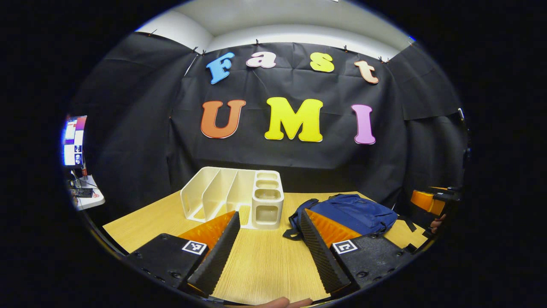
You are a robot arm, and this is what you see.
* **camera-to-surface at 316,126 distance (cm):** 74.9
* **3D distance between the surface at 175,73 and the surface at 175,80 (cm):** 7.9
* **the surface at 175,73 depth (cm):** 67.4
* **the surface at 259,102 camera depth (cm):** 80.0
* **nearer of the surface at 175,80 and the surface at 276,225:** surface at 276,225
* **camera range to the surface at 178,173 (cm):** 79.6
